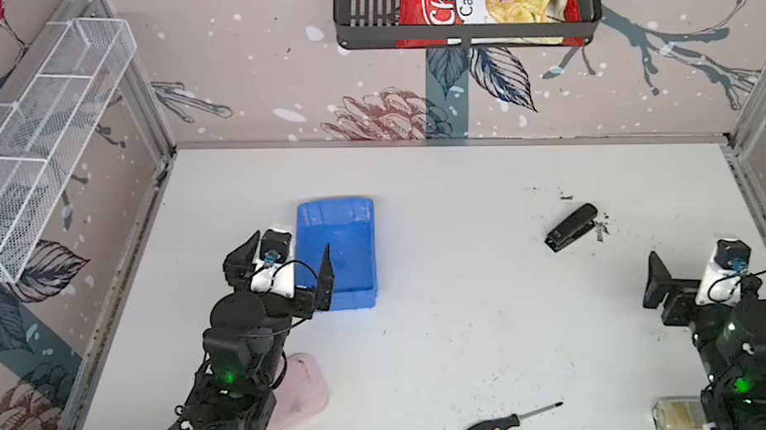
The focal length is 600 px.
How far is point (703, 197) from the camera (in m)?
1.151
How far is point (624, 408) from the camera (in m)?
0.886
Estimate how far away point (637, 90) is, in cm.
119.0
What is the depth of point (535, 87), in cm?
119.1
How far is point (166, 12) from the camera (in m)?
1.051
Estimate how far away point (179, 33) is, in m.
1.085
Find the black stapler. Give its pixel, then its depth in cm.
(580, 222), 106.0 cm
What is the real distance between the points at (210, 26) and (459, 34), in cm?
47.0
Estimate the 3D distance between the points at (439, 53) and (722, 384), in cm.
72.4
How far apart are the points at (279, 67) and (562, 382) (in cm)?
74.3
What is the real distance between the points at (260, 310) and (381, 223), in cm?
46.5
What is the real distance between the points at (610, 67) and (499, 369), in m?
0.611
